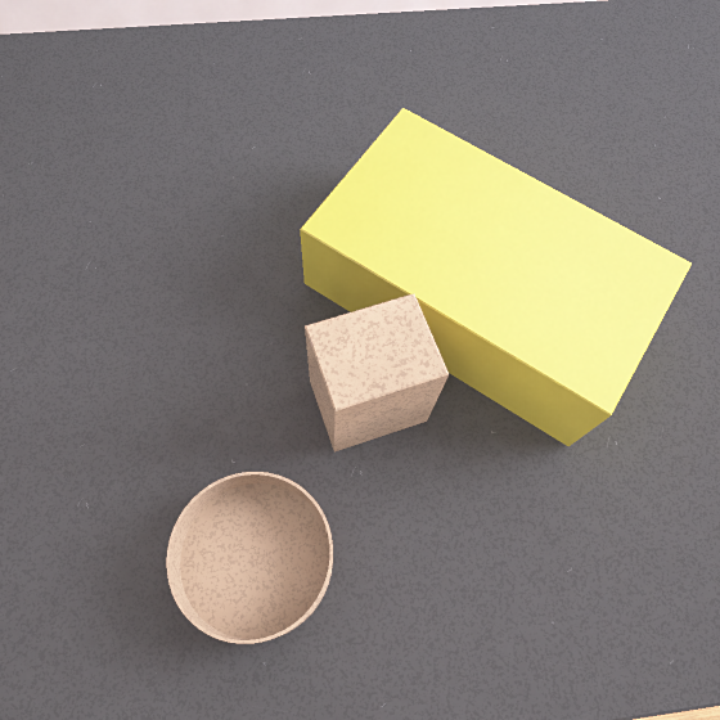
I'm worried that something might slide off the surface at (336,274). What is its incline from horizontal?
Approximately 90 deg.
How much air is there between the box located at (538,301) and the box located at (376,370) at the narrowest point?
Approximately 7 millimeters.
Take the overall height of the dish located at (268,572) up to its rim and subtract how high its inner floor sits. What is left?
Approximately 24 millimeters.
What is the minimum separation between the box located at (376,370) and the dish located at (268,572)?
Approximately 33 millimeters.
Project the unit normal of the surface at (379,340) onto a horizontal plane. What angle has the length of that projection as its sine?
Approximately 0 deg.
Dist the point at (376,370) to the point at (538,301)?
Approximately 108 millimeters.
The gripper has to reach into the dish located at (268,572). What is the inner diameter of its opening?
Approximately 84 millimeters.
